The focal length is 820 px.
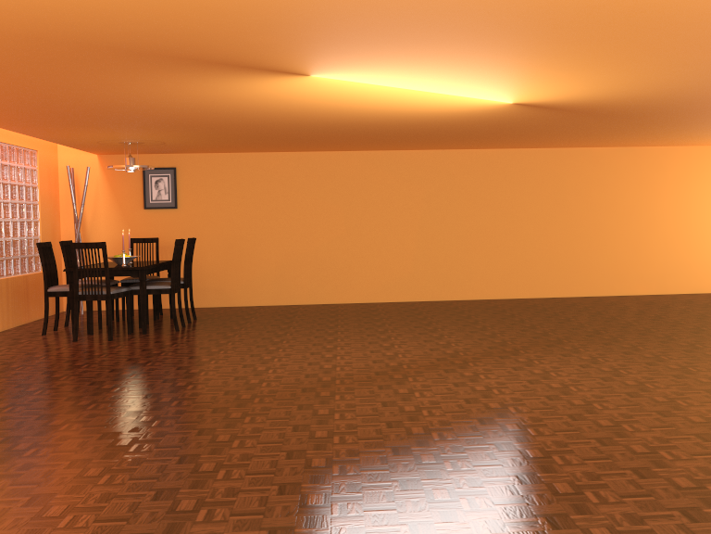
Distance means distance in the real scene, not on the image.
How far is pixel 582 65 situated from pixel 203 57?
6.37ft

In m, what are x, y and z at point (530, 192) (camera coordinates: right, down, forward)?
(2.01, -0.85, 9.29)

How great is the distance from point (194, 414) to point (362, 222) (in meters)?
5.44

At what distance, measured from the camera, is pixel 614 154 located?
9.28 m

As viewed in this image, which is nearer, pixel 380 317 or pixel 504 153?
pixel 380 317

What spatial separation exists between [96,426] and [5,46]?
1743 mm

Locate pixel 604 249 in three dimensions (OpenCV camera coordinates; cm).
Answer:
(287, -20, 933)

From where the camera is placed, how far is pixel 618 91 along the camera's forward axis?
202 inches

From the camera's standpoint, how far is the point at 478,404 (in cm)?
405

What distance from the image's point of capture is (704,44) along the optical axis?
3.77 meters

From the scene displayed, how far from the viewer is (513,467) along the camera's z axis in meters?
3.01

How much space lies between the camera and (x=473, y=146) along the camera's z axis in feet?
29.4

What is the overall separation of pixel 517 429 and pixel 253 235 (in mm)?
6091

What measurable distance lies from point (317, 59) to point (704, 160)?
677cm

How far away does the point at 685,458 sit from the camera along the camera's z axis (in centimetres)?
304

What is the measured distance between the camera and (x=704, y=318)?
711cm

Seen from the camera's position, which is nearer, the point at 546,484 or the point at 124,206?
the point at 546,484

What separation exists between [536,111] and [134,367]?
339cm

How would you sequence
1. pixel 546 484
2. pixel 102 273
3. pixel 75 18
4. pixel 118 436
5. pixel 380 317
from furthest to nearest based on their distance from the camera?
pixel 380 317 → pixel 102 273 → pixel 118 436 → pixel 75 18 → pixel 546 484

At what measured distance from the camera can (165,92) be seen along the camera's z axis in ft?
16.3

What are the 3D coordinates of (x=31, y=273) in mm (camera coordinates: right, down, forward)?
(-3234, 58, 8424)

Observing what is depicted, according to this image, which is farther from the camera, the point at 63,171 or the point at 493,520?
the point at 63,171

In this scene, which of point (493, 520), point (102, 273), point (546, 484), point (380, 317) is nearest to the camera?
point (493, 520)
